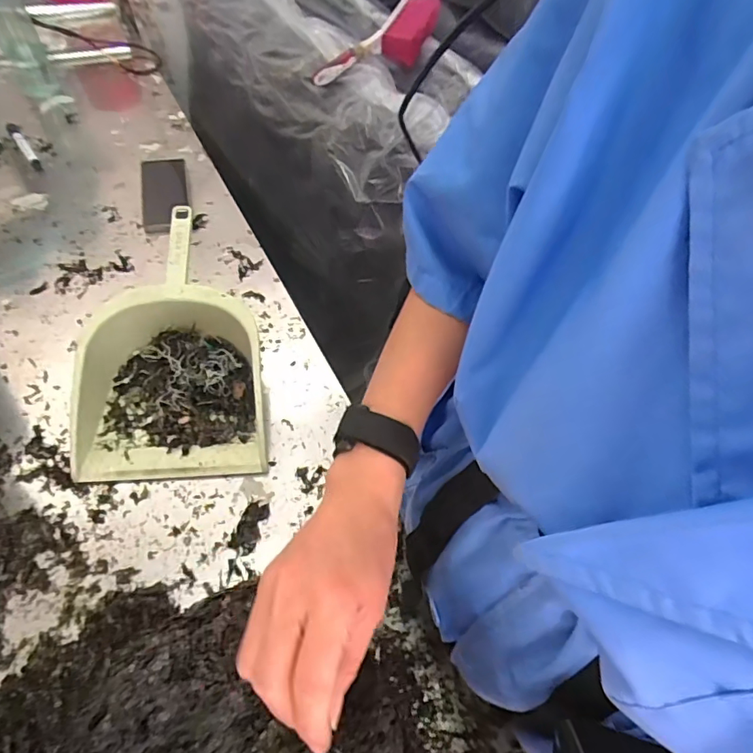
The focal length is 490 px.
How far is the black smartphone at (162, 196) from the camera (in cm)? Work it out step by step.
Edge pixels: (162, 159), (166, 232)
True span across the line of sight ~ 12.1 cm
Span in the image = sqrt((166 - 162)**2 + (232 - 159)**2) = 73 px
Depth = focal length * true span / span in the image = 490 * 12.1 / 73 = 81.2 cm
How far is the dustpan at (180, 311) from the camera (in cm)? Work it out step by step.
Edge pixels: (175, 206), (175, 479)
True span across the line of sight ~ 34.1 cm
Span in the image = 479 - 206 = 273 px
Depth = focal length * true span / span in the image = 490 * 34.1 / 273 = 61.2 cm
